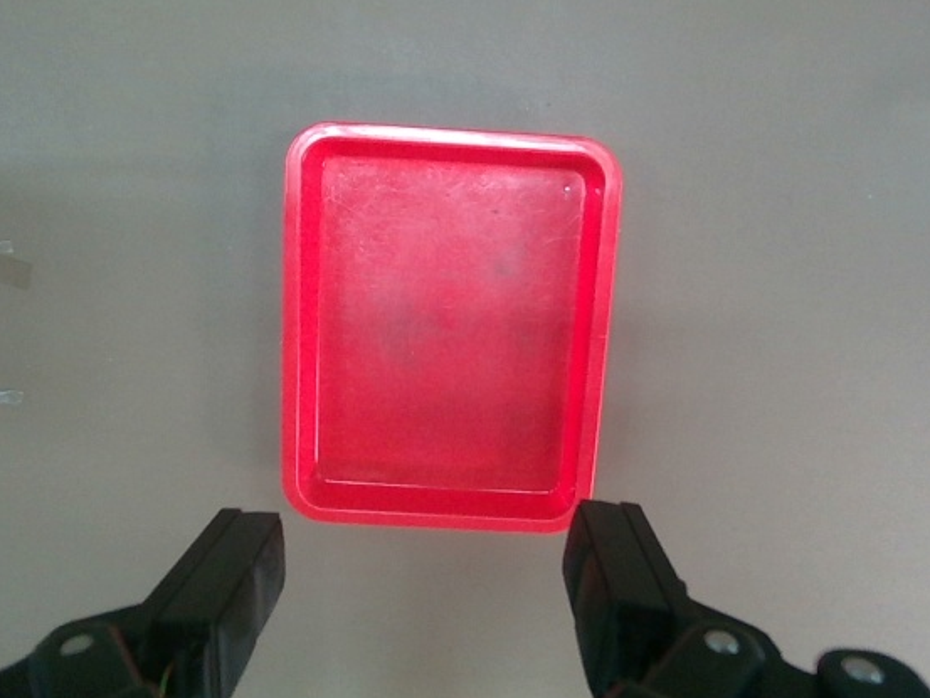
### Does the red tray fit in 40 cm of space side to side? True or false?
True

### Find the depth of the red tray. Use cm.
Measured from the camera, the red tray is 54.9 cm away.

